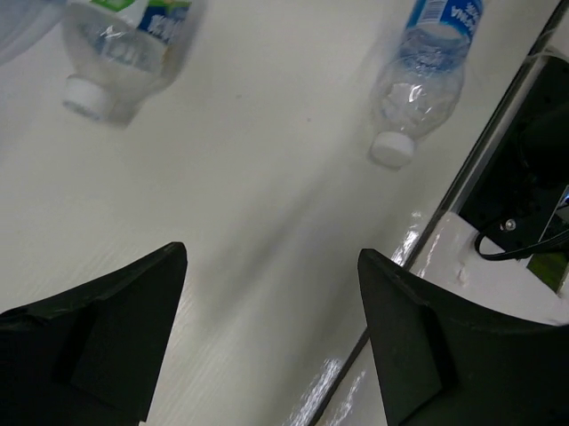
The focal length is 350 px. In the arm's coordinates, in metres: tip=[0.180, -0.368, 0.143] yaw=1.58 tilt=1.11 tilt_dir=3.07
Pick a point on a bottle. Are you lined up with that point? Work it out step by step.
Bottle: pixel (415, 95)
Going straight down, the gripper lands at: (250, 272)
Offset right in the image ≈ 0.147 m
Offset up in the image ≈ 0.164 m
Image right, in the arm's axes = (cos(yaw), sin(yaw)) = (cos(1.58), sin(1.58)) = (-0.009, 1.000)
Image up, in the arm's axes = (-sin(yaw), cos(yaw)) = (-1.000, -0.009)
Move = offset right × image right + offset up × image up = 0.147 × (-0.009, 1.000) + 0.164 × (-1.000, -0.009) = (-0.165, 0.146) m
New position = tip + move = (0.180, -0.368) + (-0.165, 0.146) = (0.015, -0.222) m
Length of the move = √((-0.165)² + 0.146²) = 0.220 m
Lined up (within 0.02 m)? 0.220 ≥ 0.02, so no
